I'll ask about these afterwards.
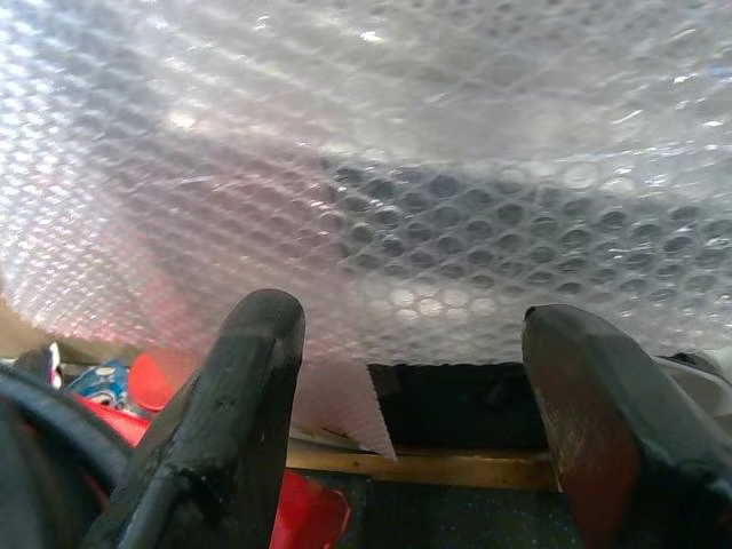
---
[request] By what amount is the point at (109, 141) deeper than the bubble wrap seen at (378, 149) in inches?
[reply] 1.0
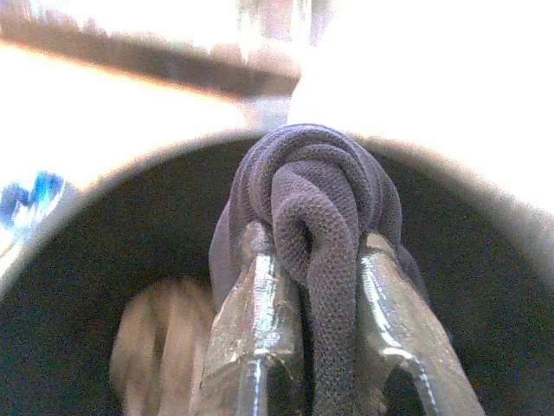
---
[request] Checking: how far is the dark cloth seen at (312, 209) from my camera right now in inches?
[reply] 2.6
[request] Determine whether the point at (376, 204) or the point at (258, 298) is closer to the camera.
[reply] point at (258, 298)
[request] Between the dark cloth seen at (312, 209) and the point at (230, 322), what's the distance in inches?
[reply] 1.0
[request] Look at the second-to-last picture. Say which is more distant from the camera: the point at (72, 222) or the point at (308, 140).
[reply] point at (72, 222)
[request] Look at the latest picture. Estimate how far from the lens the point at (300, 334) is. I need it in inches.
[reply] 2.4
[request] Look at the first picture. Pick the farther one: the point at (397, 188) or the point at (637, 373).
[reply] point at (397, 188)
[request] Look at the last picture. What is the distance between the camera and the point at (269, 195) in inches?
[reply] 3.3
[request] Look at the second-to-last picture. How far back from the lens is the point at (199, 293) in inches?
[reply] 7.3
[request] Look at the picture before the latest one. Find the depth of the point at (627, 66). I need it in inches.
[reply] 3.9
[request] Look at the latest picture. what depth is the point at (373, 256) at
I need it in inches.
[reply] 2.8
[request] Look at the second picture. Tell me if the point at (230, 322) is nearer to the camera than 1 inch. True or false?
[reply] false
